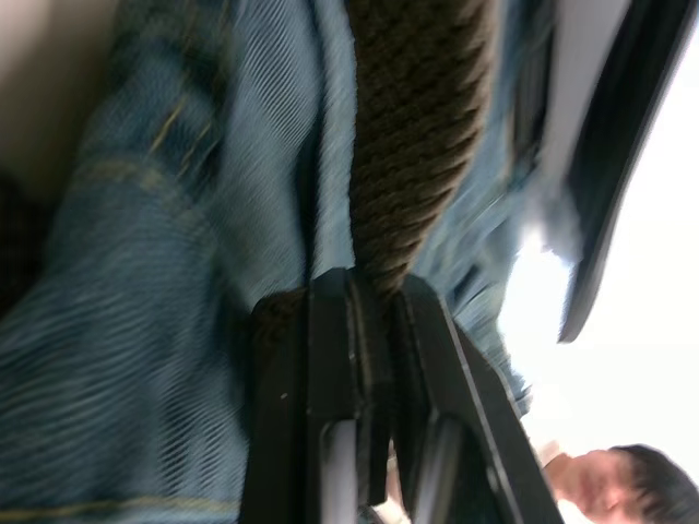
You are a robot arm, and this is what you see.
Depth to pixel (x=377, y=94), please. Give it in inches. No need to be exact. Just the number. 3
Report the depth value at pixel (x=269, y=334). Give it in inches. No need to be exact. Just the number. 4
Distance between pixel (x=365, y=332) and pixel (x=269, y=334) please
Give it in inches. No need to be exact. Just the number. 1
Distance between pixel (x=70, y=450) and pixel (x=379, y=249) please
Give it in inches. No need to be exact. Just the number. 2
I'd like the distance from the camera to pixel (x=379, y=249). Give it in inches. No need to be exact. Just the number. 3
How far off is pixel (x=365, y=332) from whoever took this picture? Give it in inches. No need to be exact. Just the number. 3
